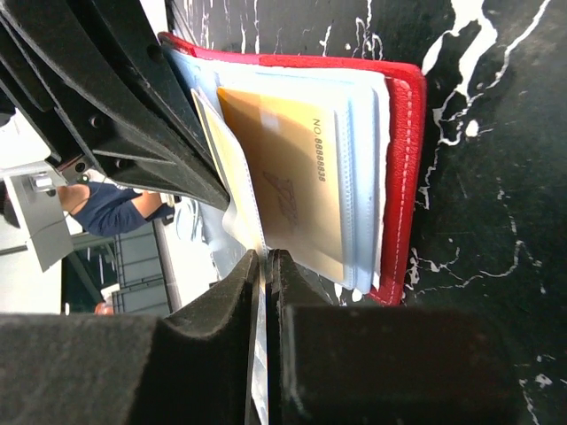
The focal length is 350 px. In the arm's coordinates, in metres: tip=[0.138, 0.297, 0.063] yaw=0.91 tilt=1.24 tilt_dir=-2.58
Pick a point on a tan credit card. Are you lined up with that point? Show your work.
Tan credit card: pixel (286, 137)
Where the gripper would land if lowered straight down: (307, 245)
Error right in the image ≈ -0.002 m
Error up in the image ≈ 0.050 m
Image right, in the arm's axes = (cos(yaw), sin(yaw)) = (cos(0.91), sin(0.91)) = (0.614, 0.790)
Image up, in the arm's axes = (-sin(yaw), cos(yaw)) = (-0.790, 0.614)
Move = error right × image right + error up × image up = -0.002 × (0.614, 0.790) + 0.050 × (-0.790, 0.614) = (-0.041, 0.029) m
Target = tip + move = (0.138, 0.297) + (-0.041, 0.029) = (0.097, 0.326) m
Length of the move = √((-0.041)² + 0.029²) = 0.050 m
Lined up (within 0.02 m)? 0.050 ≥ 0.02, so no
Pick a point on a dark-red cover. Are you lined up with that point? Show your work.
Dark-red cover: pixel (404, 77)
Where the gripper would land if lowered straight down: (307, 245)
Error right in the image ≈ 0.033 m
Error up in the image ≈ 0.076 m
Image right, in the arm's axes = (cos(yaw), sin(yaw)) = (cos(0.91), sin(0.91)) = (0.614, 0.790)
Image up, in the arm's axes = (-sin(yaw), cos(yaw)) = (-0.790, 0.614)
Move = error right × image right + error up × image up = 0.033 × (0.614, 0.790) + 0.076 × (-0.790, 0.614) = (-0.040, 0.073) m
Target = tip + move = (0.138, 0.297) + (-0.040, 0.073) = (0.098, 0.370) m
Length of the move = √((-0.040)² + 0.073²) = 0.083 m
Lined up (within 0.02 m)? 0.083 ≥ 0.02, so no
